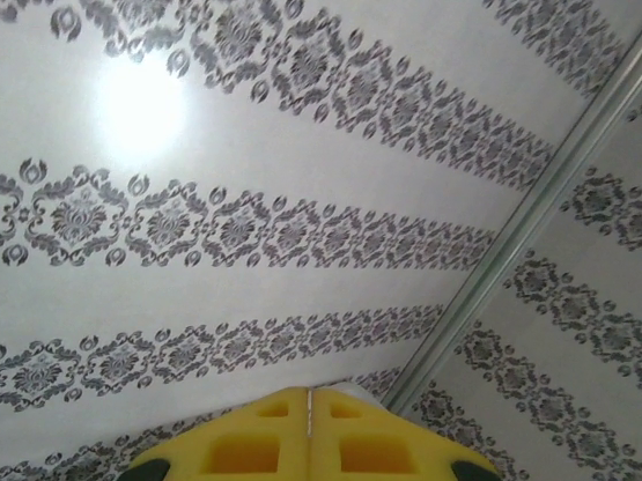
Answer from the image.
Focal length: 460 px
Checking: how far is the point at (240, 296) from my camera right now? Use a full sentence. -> The point at (240, 296) is at a depth of 40.5 centimetres.
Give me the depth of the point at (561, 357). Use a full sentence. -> The range from the camera to the point at (561, 357) is 62.9 centimetres.
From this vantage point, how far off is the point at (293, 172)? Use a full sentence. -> From the lens, the point at (293, 172) is about 35.8 centimetres away.
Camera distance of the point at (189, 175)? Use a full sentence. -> The point at (189, 175) lies at roughly 30.2 centimetres from the camera.
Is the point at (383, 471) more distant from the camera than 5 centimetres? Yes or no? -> yes
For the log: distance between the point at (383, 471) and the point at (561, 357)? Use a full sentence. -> The vector from the point at (383, 471) to the point at (561, 357) has a length of 65.1 centimetres.
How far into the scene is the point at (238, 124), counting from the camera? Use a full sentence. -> The camera depth at the point at (238, 124) is 30.3 centimetres.
